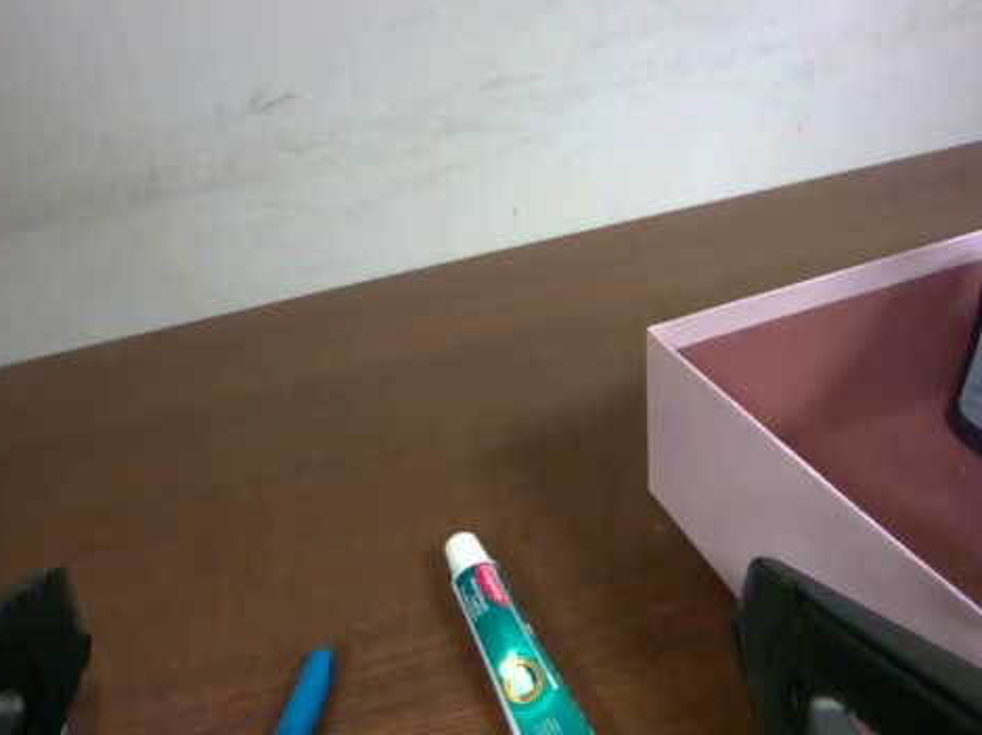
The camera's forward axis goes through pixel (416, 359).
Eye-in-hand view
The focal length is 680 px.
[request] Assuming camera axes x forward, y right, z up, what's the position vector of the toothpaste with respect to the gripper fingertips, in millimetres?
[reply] (140, 43, -85)
